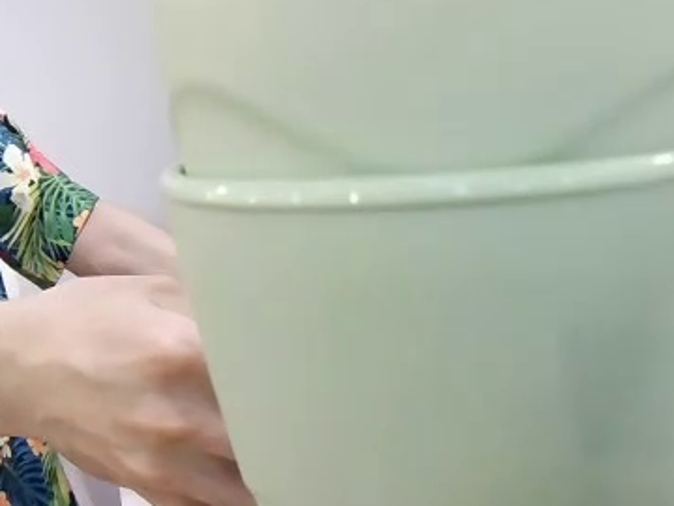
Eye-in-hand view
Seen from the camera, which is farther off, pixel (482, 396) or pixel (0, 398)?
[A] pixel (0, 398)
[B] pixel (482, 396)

A

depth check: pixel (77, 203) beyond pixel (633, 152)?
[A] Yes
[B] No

A

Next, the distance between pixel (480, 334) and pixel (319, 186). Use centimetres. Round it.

2 cm

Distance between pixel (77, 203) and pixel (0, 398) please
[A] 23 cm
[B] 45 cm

B

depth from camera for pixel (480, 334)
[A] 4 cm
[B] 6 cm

B

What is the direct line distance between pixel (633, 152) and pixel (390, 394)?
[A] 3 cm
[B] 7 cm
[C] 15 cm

A

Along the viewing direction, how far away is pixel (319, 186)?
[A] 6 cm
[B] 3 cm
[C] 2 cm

A

